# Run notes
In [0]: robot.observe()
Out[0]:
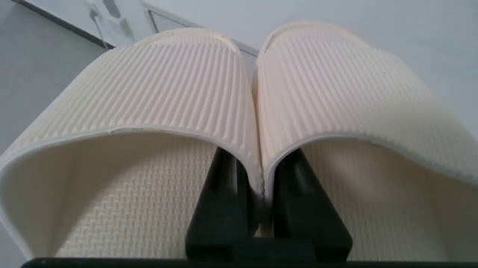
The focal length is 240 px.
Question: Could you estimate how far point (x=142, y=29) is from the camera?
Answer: 757 millimetres

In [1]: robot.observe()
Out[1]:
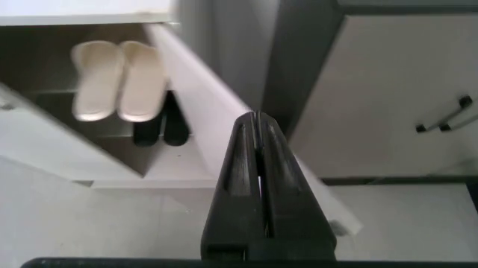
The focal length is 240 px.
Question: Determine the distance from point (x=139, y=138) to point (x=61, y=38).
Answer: 304 millimetres

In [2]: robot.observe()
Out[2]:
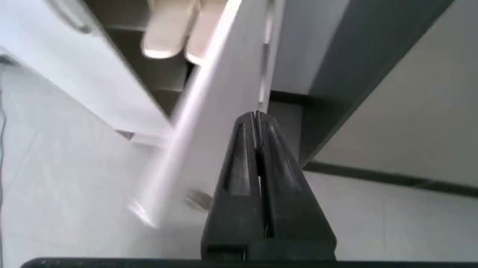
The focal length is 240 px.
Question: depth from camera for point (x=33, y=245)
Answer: 947 millimetres

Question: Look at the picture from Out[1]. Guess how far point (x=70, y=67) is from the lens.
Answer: 552 millimetres

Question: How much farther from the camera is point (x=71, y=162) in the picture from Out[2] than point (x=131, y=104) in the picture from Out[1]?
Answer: 545 millimetres

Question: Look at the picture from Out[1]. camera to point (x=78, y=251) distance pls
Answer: 919 millimetres

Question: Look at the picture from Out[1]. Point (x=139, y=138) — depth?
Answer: 710 millimetres

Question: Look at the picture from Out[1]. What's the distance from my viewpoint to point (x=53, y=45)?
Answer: 544 millimetres

